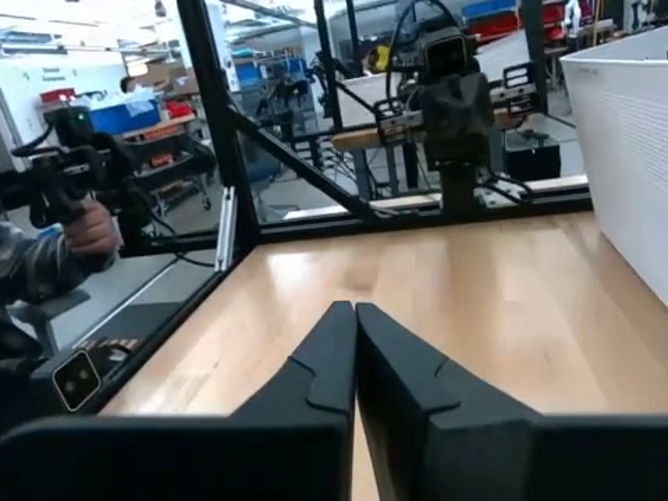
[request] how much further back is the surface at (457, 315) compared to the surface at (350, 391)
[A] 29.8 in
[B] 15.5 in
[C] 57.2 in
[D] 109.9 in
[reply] [B] 15.5 in
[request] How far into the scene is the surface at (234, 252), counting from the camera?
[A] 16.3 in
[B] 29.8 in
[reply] [B] 29.8 in
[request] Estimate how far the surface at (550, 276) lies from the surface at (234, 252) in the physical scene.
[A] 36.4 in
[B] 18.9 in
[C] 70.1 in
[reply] [B] 18.9 in
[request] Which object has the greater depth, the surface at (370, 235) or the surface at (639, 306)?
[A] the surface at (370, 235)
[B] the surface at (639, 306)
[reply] [A] the surface at (370, 235)
